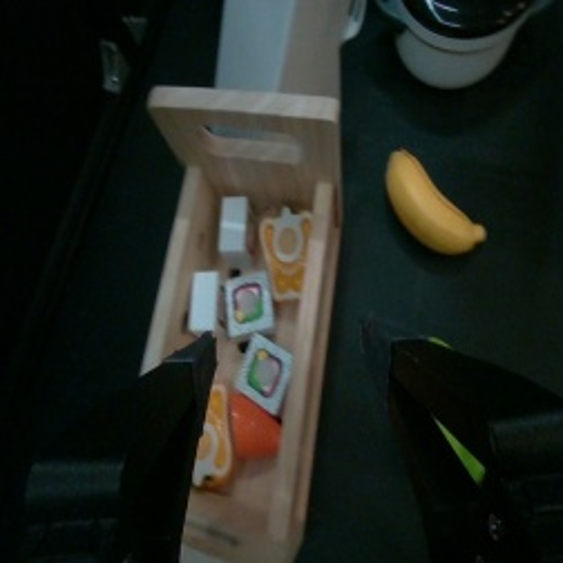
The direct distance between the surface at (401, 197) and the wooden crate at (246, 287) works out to 12.7 cm.
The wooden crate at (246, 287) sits 26.3 cm from the camera.
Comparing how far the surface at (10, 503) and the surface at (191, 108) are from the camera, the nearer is the surface at (191, 108).
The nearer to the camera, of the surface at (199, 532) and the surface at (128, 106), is the surface at (199, 532).
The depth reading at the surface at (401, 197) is 26.5 cm.
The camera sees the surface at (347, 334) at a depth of 27.2 cm.
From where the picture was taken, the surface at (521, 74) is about 29.2 cm away.
